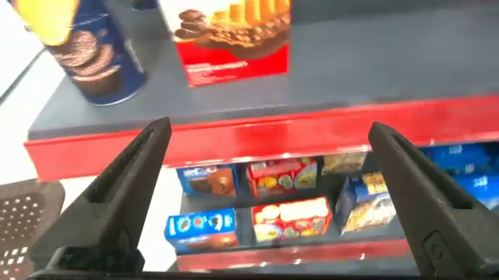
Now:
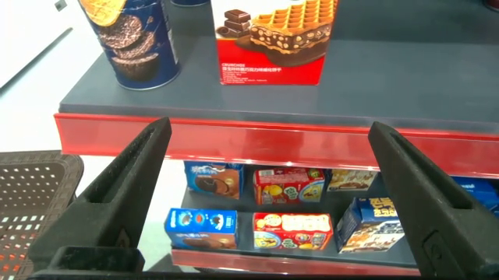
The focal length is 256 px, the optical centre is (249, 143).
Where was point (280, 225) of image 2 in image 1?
[278, 216]
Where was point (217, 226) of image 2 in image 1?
[216, 227]
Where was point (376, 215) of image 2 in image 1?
[370, 192]
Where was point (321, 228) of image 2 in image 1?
[319, 213]
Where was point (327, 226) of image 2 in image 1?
[324, 210]
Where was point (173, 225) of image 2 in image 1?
[173, 233]
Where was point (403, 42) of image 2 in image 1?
[369, 17]
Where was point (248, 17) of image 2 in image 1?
[203, 16]
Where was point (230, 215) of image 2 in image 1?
[228, 213]
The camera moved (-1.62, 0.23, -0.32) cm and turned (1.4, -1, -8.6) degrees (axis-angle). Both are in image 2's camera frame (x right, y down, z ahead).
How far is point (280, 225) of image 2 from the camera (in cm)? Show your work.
Same point in image 1: (278, 216)
Lens distortion: small
Without the rotation = (278, 216) rotated by (-1.4, 1, 8.6) degrees = (271, 227)
Disparity in x = 271 − 280 = -9 px, too small to triangulate
Depth by eye ≈ 48.1 cm
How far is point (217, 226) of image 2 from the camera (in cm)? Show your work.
Same point in image 1: (216, 227)
Lens distortion: small
Without the rotation = (216, 227) rotated by (-1.4, 1, 8.6) degrees = (208, 228)
Disparity in x = 208 − 217 = -9 px, too small to triangulate
Depth by eye ≈ 48.3 cm
